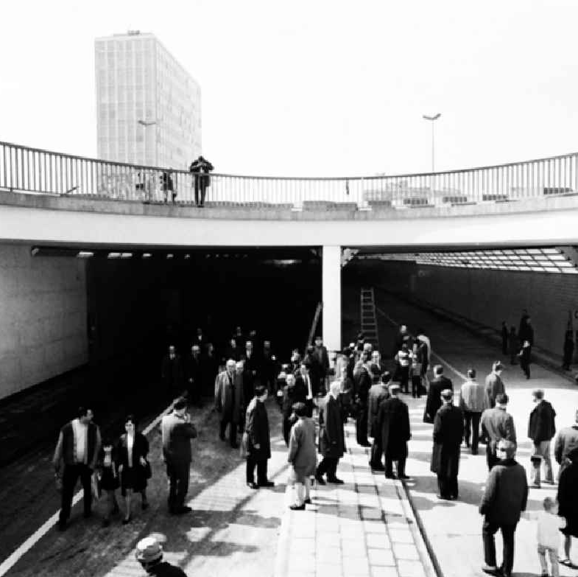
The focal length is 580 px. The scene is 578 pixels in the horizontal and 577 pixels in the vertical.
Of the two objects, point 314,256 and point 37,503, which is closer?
point 37,503

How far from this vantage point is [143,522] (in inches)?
292

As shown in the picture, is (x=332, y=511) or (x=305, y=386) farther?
(x=305, y=386)

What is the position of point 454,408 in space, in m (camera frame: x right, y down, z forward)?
(2.19, 1.59, 7.70)

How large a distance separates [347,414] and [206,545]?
5.19m

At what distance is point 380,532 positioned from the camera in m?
6.65

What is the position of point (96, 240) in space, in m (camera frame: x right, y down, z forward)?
(-4.69, -1.17, 14.22)

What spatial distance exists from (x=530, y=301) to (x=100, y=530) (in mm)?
18684

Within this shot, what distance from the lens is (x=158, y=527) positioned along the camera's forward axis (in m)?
7.27

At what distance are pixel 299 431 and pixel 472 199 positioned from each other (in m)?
10.6

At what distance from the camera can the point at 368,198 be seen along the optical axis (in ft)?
55.7

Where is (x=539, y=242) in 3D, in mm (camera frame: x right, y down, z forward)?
(6295, -1167, 14635)

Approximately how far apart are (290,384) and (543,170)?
896 centimetres

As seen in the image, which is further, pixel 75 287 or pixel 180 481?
pixel 75 287

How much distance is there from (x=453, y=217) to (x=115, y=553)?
1194 centimetres

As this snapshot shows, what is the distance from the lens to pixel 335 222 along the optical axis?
16.3m

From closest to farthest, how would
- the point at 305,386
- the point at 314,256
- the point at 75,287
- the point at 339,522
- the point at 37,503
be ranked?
the point at 339,522 < the point at 37,503 < the point at 305,386 < the point at 75,287 < the point at 314,256

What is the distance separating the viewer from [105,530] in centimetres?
723

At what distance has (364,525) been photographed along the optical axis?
22.4 ft

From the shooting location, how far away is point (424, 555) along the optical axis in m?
6.12

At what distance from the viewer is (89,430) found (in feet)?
24.5

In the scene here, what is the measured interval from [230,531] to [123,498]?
6.11ft

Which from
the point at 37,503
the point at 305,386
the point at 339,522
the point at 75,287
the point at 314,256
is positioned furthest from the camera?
the point at 314,256
